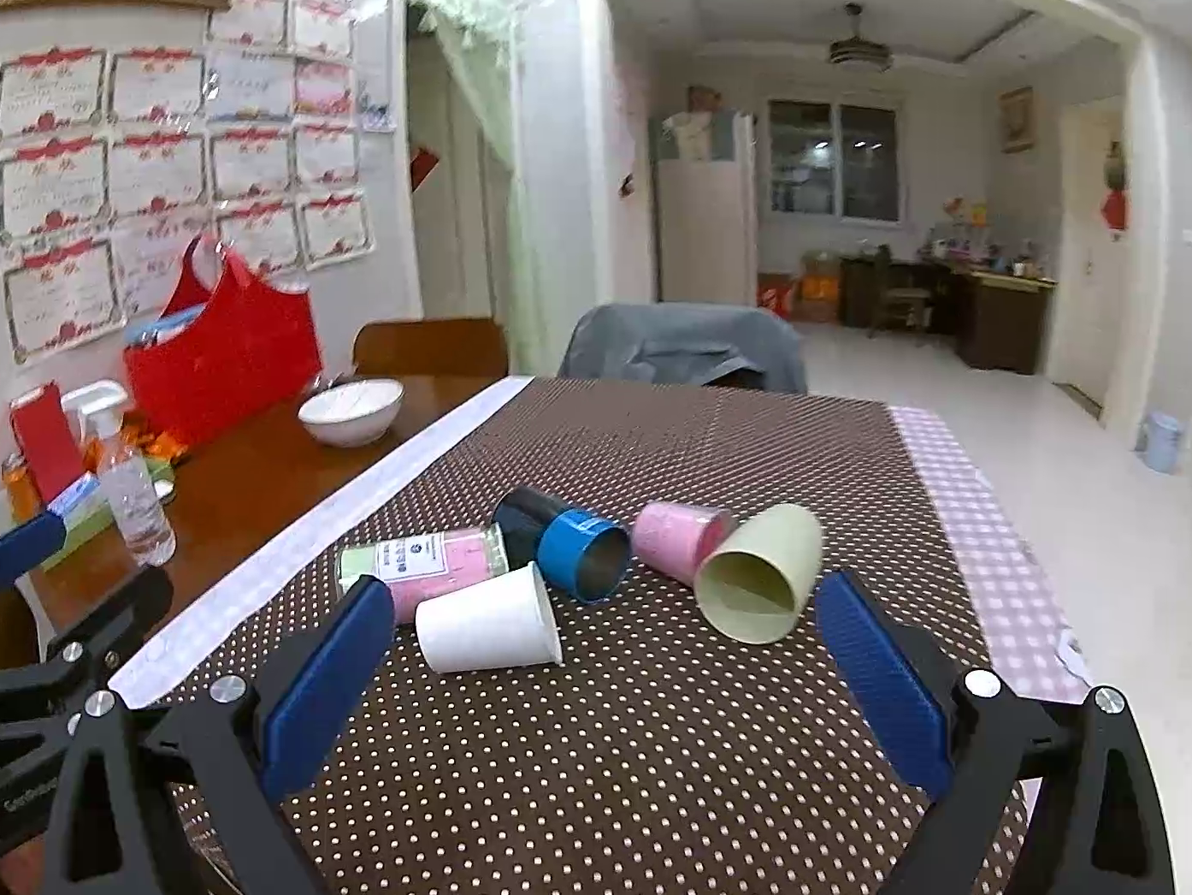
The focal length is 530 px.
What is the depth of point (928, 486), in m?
0.525
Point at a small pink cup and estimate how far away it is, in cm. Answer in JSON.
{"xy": [680, 537], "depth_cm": 39.6}
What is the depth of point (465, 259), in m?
2.428
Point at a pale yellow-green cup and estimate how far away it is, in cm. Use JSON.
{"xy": [760, 584], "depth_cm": 38.6}
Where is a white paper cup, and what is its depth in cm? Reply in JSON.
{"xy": [488, 623], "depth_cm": 31.5}
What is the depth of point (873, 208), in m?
4.267
